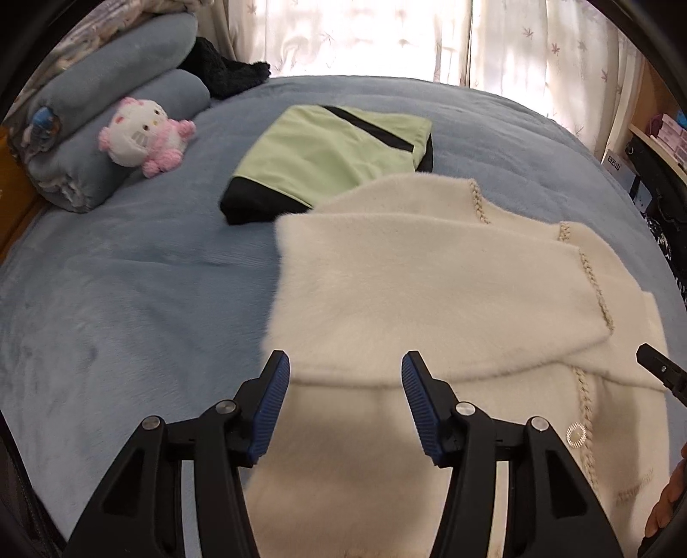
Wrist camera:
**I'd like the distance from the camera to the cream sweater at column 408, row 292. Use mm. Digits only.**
234

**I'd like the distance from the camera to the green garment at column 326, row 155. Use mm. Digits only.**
334

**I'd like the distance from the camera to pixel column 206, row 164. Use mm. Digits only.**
417

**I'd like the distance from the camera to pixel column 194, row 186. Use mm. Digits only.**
378

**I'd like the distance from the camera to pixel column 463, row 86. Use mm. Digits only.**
799

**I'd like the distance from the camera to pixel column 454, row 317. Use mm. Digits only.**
219

